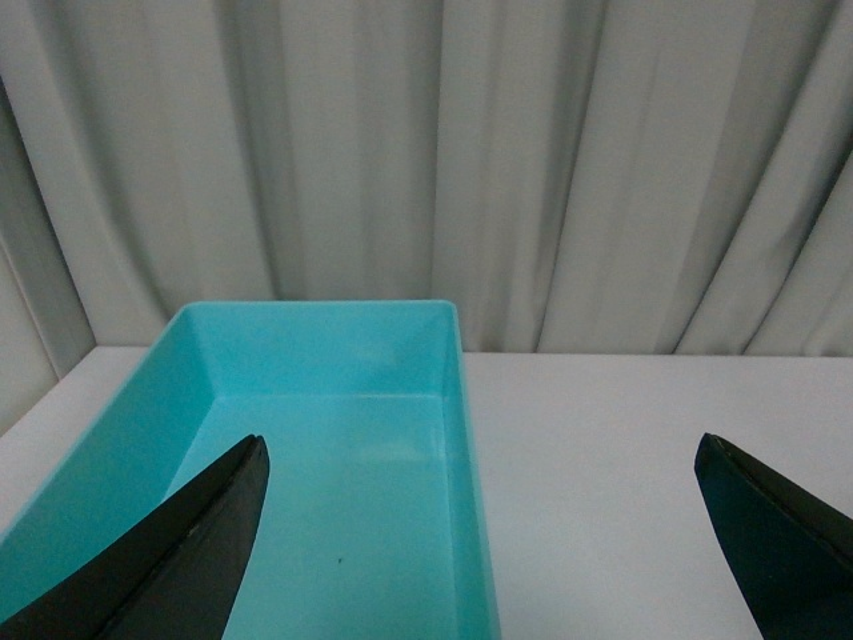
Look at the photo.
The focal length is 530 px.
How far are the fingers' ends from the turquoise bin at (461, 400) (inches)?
10.3 inches
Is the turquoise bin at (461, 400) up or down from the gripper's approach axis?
down
